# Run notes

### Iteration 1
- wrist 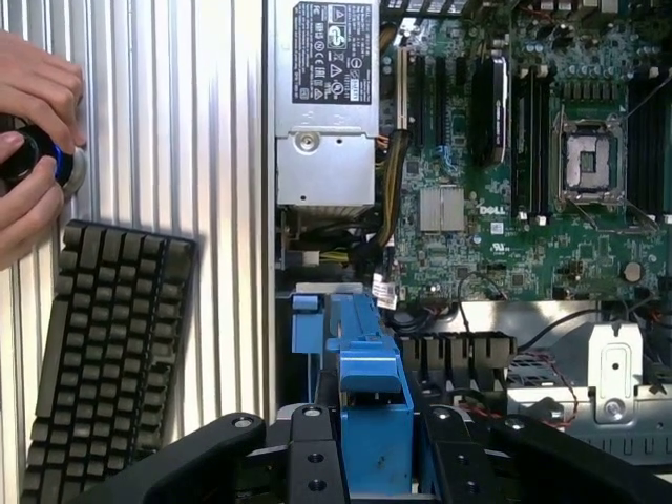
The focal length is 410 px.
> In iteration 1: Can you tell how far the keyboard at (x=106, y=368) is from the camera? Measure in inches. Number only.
15.5
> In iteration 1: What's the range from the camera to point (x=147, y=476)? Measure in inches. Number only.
3.1

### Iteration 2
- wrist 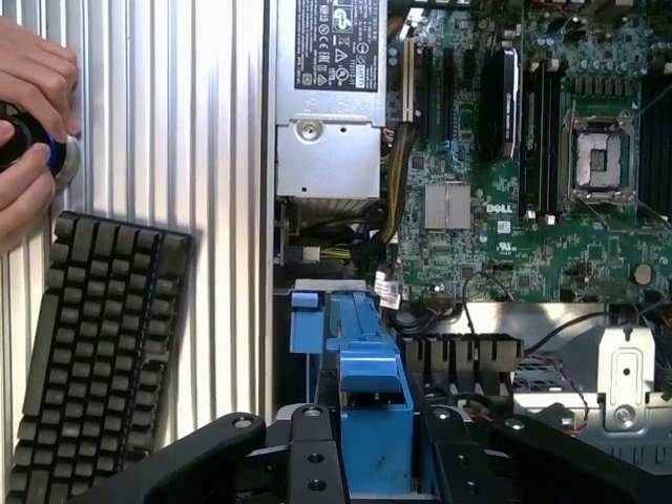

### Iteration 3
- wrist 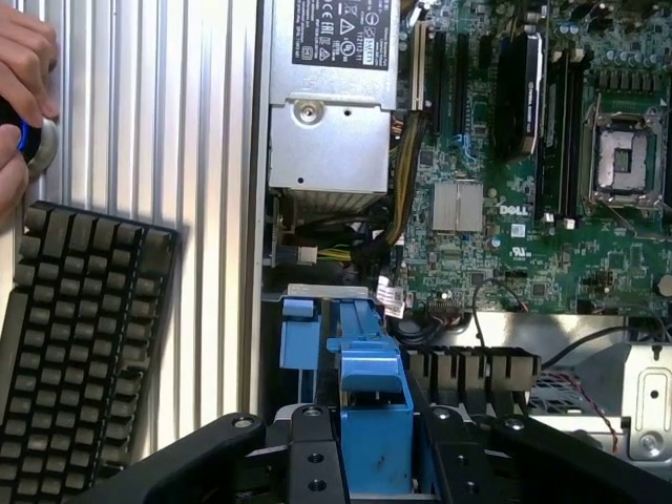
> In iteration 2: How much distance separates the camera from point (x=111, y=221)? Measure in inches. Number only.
15.3
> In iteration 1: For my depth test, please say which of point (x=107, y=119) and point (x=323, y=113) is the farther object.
point (x=107, y=119)
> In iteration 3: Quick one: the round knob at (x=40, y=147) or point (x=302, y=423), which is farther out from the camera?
round knob at (x=40, y=147)
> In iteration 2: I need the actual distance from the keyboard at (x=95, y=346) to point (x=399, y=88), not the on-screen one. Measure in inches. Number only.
14.8
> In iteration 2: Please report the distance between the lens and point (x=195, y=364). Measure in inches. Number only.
16.6
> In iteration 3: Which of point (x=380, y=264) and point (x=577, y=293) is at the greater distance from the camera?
point (x=577, y=293)
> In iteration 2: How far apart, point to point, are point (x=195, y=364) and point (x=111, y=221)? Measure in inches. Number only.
6.4
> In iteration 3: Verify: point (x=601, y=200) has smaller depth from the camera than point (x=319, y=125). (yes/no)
no
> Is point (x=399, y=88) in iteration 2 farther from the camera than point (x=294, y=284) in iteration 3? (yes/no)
yes
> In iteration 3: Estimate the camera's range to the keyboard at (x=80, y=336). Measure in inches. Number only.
13.6
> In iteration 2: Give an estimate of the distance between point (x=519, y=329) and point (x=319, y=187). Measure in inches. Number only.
11.5
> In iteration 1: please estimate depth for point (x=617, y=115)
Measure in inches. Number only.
16.7
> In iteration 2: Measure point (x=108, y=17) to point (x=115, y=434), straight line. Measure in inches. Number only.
16.0
